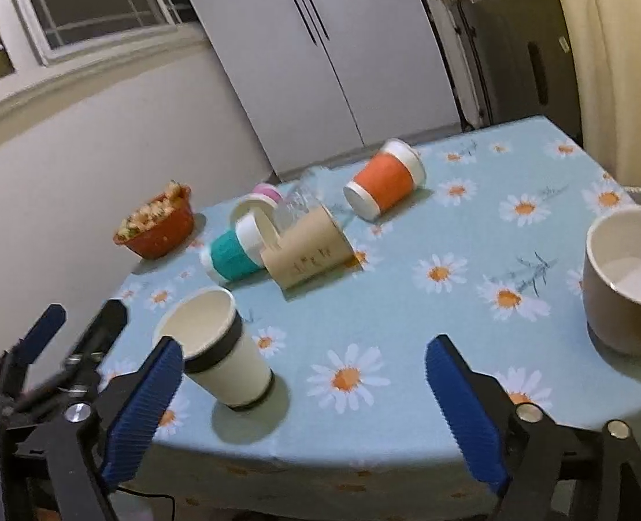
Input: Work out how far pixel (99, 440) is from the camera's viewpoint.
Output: ~63 mm.
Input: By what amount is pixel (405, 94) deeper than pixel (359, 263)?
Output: ~1109 mm.
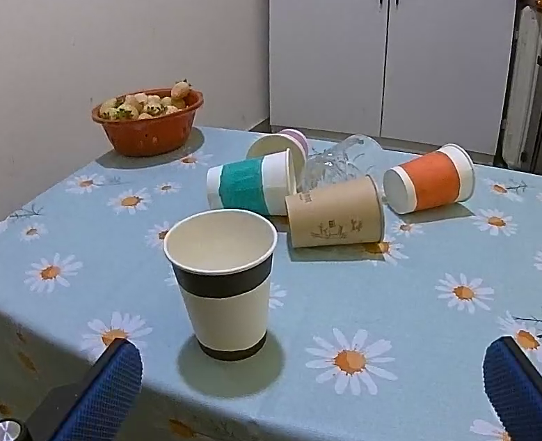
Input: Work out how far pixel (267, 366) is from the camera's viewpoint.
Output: ~295 mm.
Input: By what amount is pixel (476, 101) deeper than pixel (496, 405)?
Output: ~1429 mm.
